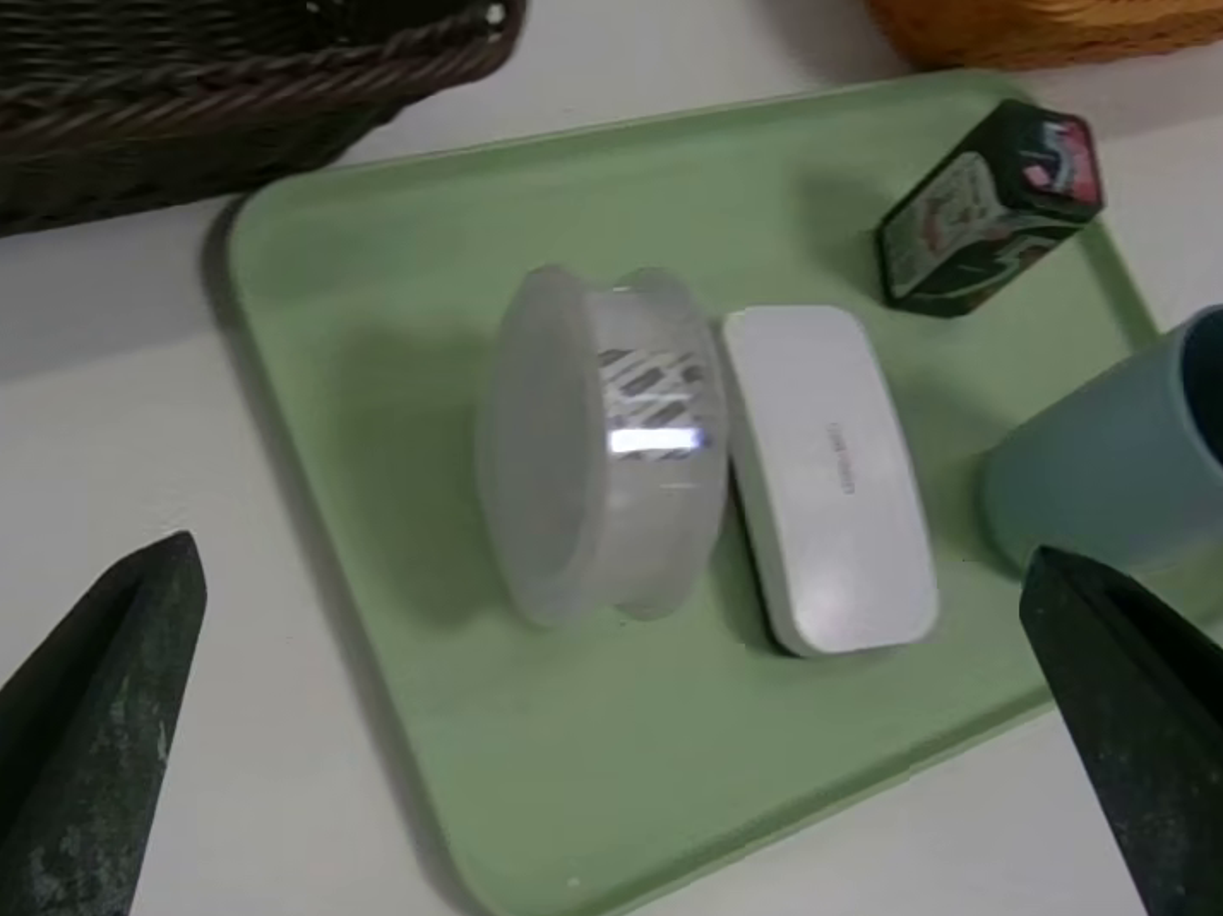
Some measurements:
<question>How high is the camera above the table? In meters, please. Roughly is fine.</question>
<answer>around 0.34 m</answer>
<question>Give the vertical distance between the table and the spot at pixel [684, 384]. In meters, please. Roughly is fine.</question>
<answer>around 0.10 m</answer>
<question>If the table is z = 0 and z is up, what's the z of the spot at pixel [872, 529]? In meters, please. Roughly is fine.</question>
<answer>around 0.03 m</answer>
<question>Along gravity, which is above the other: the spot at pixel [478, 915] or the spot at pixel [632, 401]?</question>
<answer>the spot at pixel [632, 401]</answer>
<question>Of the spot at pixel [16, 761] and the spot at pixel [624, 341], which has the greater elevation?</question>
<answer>the spot at pixel [16, 761]</answer>
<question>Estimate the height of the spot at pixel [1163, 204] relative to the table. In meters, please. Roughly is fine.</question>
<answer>around 0.00 m</answer>
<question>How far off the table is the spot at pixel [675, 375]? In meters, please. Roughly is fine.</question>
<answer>around 0.10 m</answer>
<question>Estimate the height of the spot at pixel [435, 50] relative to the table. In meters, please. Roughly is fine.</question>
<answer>around 0.10 m</answer>
